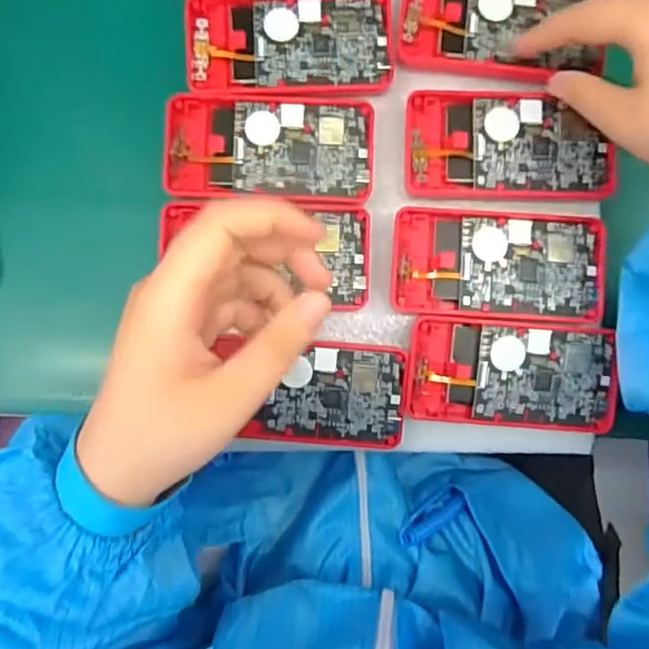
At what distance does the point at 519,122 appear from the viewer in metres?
0.351

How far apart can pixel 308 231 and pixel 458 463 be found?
1.044 ft

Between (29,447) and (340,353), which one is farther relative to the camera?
(340,353)

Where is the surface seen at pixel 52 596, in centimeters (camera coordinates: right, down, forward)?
(-10.7, 10.7, 22.6)

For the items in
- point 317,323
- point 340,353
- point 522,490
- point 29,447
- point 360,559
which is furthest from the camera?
point 522,490

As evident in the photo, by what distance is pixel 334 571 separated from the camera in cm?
42.2

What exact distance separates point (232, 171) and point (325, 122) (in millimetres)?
63

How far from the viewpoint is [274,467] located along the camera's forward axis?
0.506 meters

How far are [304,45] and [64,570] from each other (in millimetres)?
312

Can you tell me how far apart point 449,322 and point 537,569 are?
230 mm

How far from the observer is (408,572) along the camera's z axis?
419 millimetres

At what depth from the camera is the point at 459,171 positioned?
0.351m

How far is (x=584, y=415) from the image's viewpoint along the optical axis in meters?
0.345

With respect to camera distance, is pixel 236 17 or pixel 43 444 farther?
pixel 236 17

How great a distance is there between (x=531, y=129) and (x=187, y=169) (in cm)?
20.5

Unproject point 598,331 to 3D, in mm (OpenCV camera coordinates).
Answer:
(159, 5, 339)

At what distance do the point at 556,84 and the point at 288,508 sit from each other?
0.349 meters

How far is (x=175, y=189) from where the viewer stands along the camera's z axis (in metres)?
0.347

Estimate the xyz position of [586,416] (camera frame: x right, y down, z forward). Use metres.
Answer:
(0.155, 0.055, 0.345)

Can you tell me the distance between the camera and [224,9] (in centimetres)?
36.6

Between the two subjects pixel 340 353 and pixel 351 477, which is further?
pixel 351 477

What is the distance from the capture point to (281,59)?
36.1cm

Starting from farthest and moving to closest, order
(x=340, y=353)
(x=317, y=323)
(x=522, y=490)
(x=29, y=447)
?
(x=522, y=490) > (x=340, y=353) > (x=29, y=447) > (x=317, y=323)
